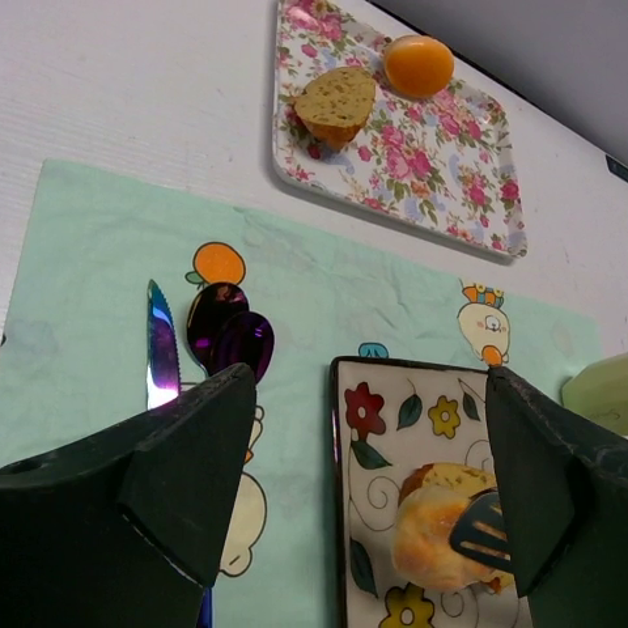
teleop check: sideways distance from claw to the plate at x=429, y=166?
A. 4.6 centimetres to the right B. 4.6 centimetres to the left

A

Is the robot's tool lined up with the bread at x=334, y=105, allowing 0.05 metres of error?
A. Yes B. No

B

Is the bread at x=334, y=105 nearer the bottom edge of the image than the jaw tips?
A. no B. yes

A

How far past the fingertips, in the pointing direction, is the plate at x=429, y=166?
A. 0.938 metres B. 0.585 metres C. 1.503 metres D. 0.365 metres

D

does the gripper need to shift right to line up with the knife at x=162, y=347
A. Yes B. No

B

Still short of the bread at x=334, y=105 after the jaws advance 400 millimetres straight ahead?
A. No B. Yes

A

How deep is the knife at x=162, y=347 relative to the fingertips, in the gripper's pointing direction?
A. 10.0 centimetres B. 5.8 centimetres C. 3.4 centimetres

A

